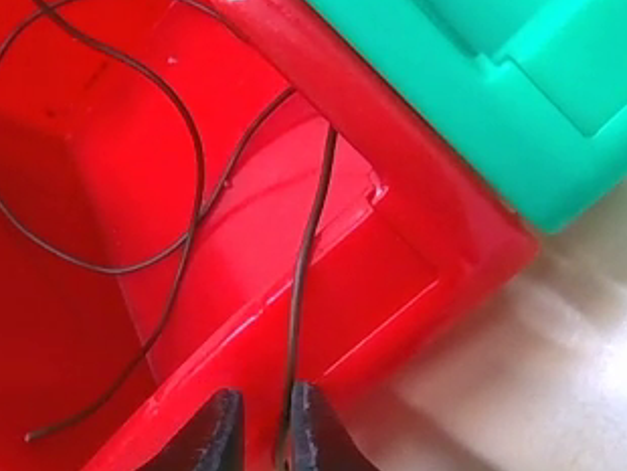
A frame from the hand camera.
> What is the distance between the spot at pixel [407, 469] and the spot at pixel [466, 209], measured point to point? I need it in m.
That's roughly 0.067 meters.
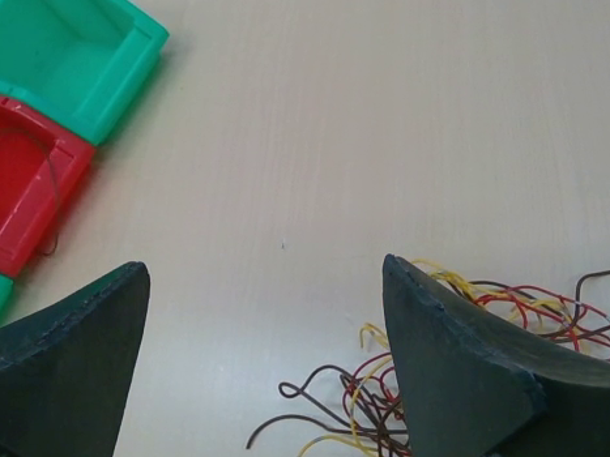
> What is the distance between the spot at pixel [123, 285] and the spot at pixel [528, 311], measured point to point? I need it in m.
That's roughly 0.223 meters.
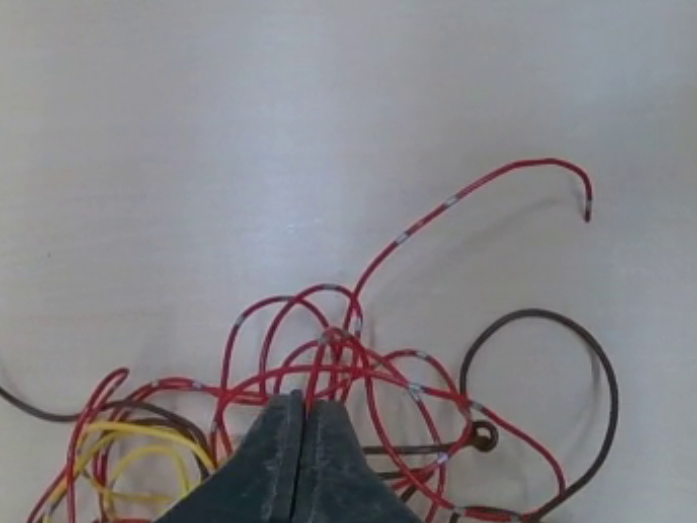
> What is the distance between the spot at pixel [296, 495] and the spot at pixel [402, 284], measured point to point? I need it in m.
That's roughly 0.121 meters.
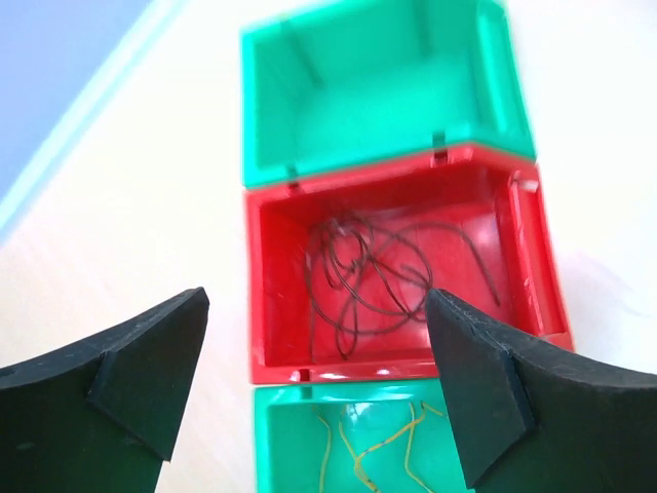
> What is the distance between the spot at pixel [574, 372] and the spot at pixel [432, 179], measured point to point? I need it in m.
That's roughly 0.179 meters.
